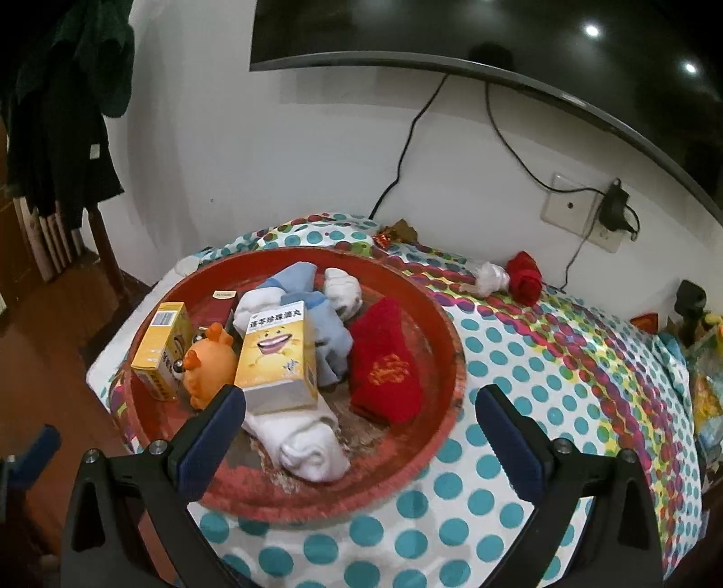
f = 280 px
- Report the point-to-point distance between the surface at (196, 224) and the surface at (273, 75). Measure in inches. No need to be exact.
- 19in
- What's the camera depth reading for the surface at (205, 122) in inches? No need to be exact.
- 19in
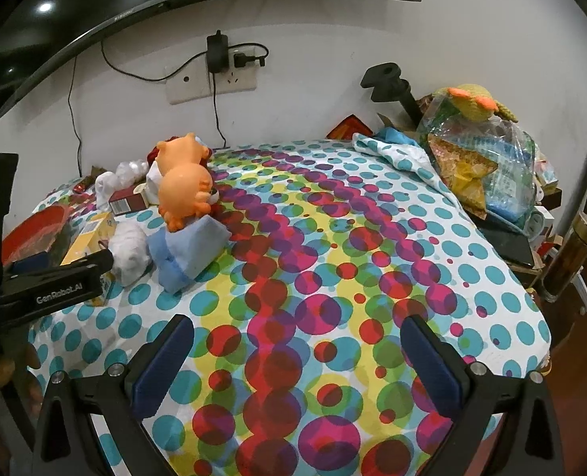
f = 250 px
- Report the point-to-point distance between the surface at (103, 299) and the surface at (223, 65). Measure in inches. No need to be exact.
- 15in
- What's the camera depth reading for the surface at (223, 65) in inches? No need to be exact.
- 13in
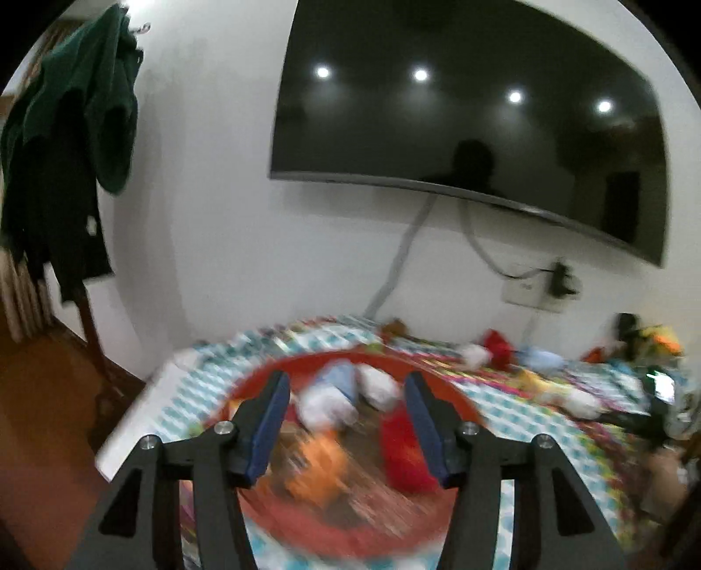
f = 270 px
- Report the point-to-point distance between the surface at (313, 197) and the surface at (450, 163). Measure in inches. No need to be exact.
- 11in
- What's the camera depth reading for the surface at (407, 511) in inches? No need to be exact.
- 8in
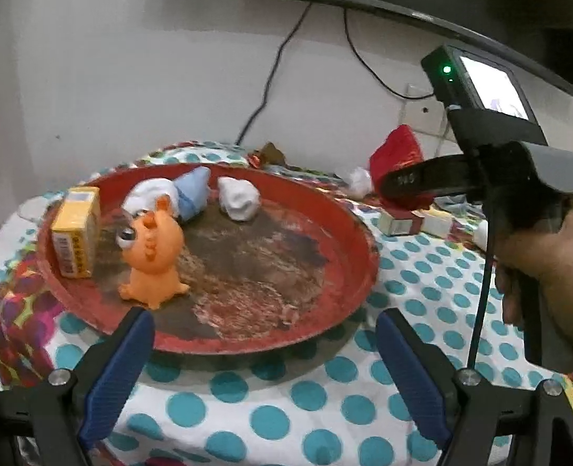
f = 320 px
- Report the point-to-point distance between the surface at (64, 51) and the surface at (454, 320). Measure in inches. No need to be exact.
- 33in
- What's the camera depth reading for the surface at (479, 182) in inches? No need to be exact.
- 6in
